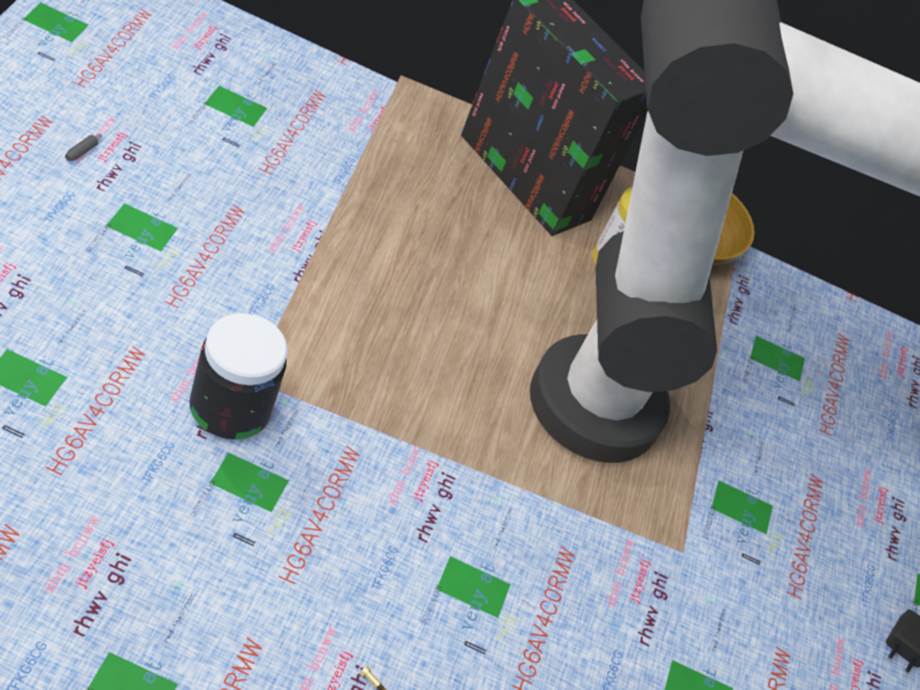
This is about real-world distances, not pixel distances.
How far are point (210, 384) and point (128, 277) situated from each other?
0.195 metres

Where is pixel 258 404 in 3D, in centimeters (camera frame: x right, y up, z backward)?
(-17.4, -5.1, -119.1)

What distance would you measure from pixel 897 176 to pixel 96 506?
700mm

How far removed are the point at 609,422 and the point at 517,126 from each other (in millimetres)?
365

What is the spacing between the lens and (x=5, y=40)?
4.793ft

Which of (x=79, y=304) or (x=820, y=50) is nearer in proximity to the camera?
(x=820, y=50)

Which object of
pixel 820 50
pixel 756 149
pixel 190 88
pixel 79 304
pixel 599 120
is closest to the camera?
pixel 820 50

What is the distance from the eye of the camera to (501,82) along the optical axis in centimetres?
148.9

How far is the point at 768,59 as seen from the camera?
3.198 feet

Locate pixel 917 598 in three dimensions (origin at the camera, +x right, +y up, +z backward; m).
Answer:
(0.444, -0.246, -1.341)

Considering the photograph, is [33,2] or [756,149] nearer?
[33,2]

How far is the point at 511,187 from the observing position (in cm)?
153.6

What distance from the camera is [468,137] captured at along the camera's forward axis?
1.564 meters

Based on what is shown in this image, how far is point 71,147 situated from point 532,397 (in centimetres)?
52.1

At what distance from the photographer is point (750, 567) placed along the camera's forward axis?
4.285 feet

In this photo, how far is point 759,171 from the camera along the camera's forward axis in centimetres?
271.3

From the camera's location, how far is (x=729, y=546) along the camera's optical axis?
4.312 feet
